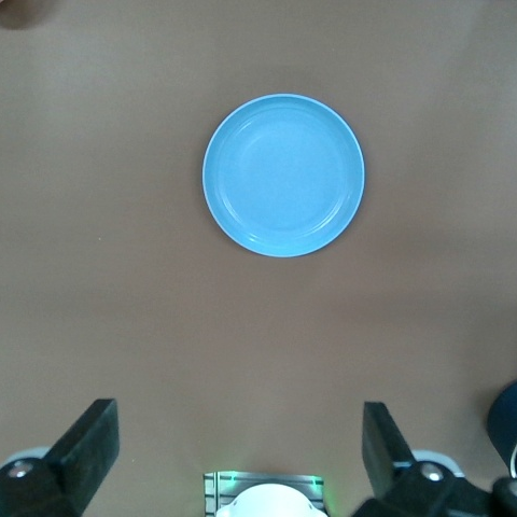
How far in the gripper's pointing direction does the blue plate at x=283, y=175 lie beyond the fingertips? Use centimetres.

Counting only the direction the gripper points, the blue plate at x=283, y=175 is ahead of the jaw tips by 38.3 centimetres.

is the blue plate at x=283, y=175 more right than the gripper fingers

Yep

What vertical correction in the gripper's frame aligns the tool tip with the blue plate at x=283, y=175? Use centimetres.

The up/down offset of the blue plate at x=283, y=175 from the tool axis, in gripper coordinates, is 12.5 centimetres up.

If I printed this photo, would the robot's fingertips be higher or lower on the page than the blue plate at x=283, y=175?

The robot's fingertips are lower in the photo.

